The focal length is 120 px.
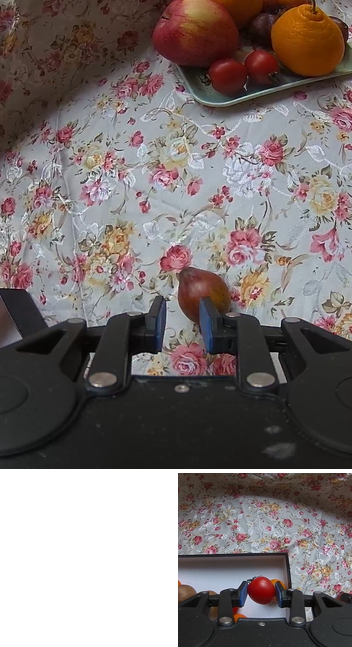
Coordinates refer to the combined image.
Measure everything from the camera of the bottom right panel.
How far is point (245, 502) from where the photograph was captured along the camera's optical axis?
0.307 metres

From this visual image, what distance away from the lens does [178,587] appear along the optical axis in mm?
183

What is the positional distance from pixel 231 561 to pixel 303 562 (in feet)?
0.513

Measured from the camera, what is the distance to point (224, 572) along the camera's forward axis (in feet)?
0.799

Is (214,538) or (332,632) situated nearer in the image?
(332,632)

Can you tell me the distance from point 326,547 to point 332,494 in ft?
0.516

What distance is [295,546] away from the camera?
0.274 metres

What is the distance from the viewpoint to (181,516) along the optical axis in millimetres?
291

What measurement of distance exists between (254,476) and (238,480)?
0.156ft

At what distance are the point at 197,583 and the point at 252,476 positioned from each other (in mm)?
297

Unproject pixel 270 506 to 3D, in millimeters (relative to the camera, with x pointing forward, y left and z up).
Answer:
(307, -15, 145)

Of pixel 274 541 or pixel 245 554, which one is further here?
pixel 274 541

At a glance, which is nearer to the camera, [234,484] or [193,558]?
[193,558]

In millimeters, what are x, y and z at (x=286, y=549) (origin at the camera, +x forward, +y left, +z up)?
(266, -46, 23)

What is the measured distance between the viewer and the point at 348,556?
0.277 metres

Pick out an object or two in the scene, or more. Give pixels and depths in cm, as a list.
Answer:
- red tomato [261, 590]: 12.5 cm
- kiwi [184, 593]: 18.4 cm
- floral table [261, 527]: 28.5 cm
- box [222, 563]: 24.9 cm

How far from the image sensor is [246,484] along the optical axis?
30.0 cm

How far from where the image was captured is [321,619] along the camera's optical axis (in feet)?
0.193
